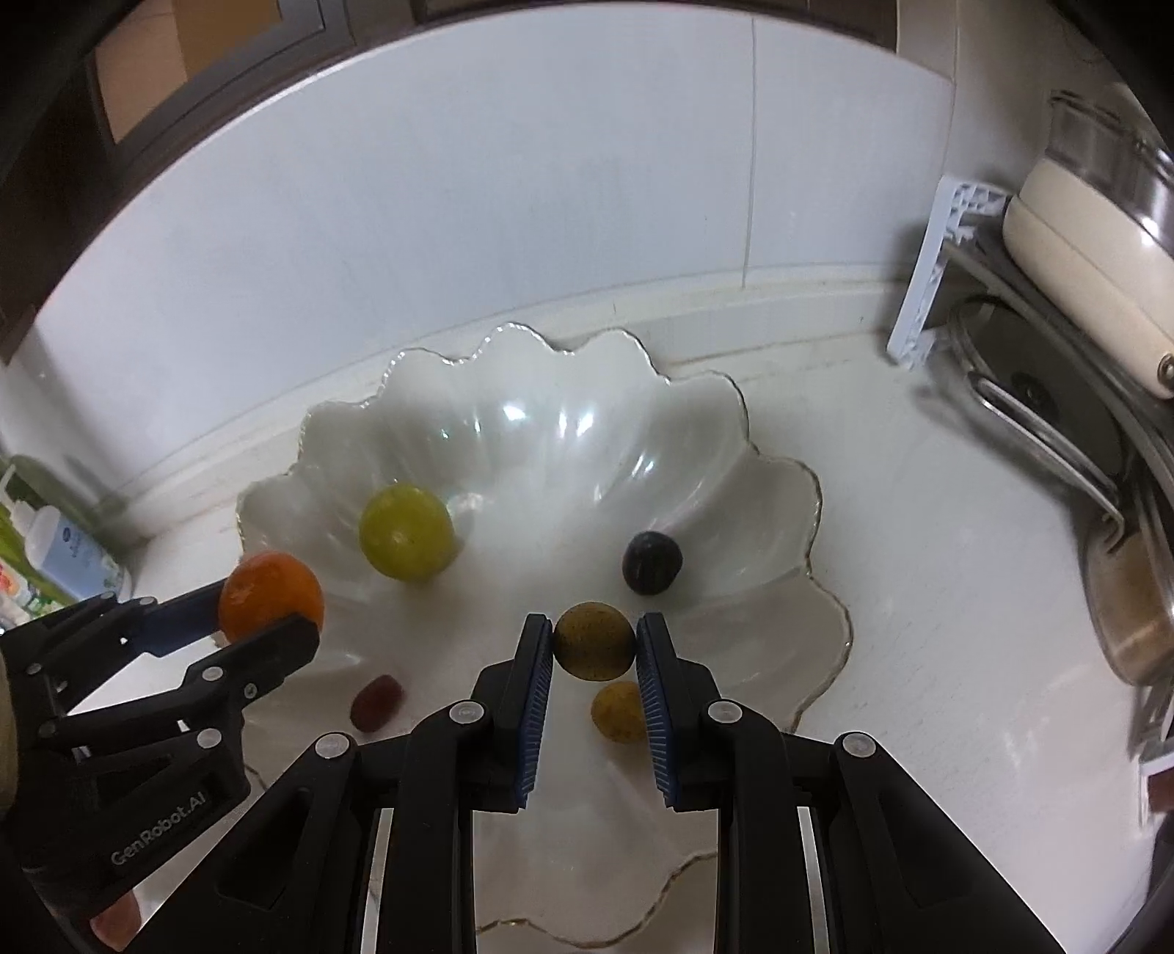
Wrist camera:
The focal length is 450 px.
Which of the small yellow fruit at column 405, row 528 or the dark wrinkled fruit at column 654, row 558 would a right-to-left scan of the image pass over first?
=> the dark wrinkled fruit
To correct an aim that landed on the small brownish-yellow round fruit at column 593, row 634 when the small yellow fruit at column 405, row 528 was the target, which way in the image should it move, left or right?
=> left
